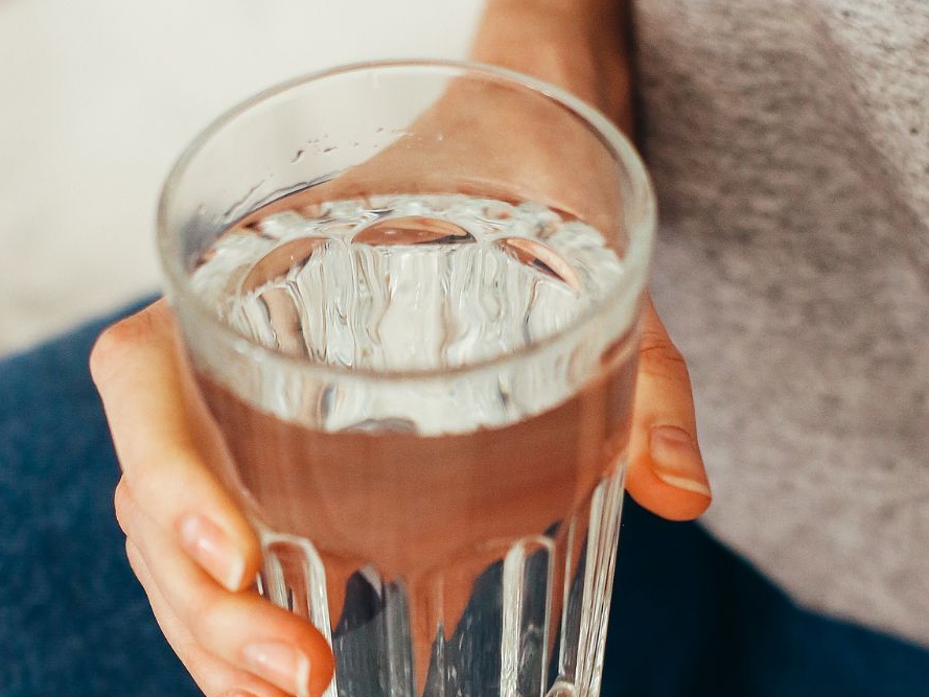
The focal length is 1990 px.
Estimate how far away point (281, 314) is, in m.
0.369
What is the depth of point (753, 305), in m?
0.540
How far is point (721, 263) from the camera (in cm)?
53.8
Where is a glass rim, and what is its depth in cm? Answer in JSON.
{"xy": [446, 67], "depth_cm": 35.6}
